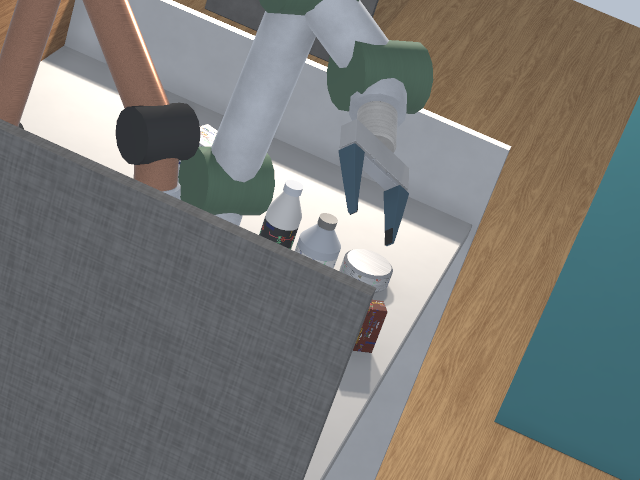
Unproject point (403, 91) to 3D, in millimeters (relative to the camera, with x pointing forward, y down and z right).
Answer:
(2280, -205, 115)

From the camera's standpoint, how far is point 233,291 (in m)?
1.83

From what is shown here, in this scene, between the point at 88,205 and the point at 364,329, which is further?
the point at 364,329

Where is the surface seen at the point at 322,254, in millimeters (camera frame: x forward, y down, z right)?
(2599, 23, 4)

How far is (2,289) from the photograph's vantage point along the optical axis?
1936 millimetres

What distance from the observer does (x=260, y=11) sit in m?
5.56

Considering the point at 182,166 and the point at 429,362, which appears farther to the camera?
the point at 429,362

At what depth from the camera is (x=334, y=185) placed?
3015 mm

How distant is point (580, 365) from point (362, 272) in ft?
4.40

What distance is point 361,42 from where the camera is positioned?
7.461 feet

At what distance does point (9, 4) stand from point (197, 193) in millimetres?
596

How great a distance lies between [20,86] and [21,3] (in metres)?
0.14

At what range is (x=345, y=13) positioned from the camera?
7.442 ft

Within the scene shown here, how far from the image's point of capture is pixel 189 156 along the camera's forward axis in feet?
7.13

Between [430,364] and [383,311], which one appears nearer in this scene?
[383,311]

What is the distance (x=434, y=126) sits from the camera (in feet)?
9.80

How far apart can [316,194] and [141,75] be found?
2.775 feet

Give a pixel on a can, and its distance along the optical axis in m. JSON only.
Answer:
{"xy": [367, 268], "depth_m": 2.732}
